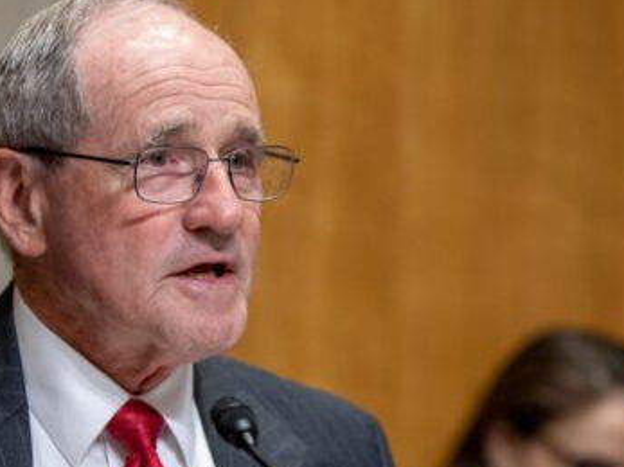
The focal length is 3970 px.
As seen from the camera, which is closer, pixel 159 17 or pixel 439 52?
pixel 159 17

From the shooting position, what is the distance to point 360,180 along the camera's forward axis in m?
8.67

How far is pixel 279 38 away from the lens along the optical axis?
838 centimetres

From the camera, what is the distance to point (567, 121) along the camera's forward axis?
941cm

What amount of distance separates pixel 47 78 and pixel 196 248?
318 mm

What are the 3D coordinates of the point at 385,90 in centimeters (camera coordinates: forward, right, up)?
(876, 16, 31)

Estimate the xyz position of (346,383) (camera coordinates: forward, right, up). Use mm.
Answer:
(8630, 74, -326)

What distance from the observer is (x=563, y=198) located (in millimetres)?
9385

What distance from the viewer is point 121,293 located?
4804 mm

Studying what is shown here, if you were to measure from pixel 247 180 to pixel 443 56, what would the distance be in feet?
13.4

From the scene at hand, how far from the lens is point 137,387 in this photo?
16.4ft

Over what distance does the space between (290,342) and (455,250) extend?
2.46 feet

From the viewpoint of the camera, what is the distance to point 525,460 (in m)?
8.11

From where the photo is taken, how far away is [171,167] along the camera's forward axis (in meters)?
4.82

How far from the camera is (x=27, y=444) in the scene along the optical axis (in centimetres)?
476

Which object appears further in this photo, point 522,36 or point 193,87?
point 522,36

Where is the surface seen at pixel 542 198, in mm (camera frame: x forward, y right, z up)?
(9315, 539, 82)

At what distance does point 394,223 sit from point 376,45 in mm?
399

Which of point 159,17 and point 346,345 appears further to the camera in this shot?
point 346,345

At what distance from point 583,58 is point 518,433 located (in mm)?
1538

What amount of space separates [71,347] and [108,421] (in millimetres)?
177
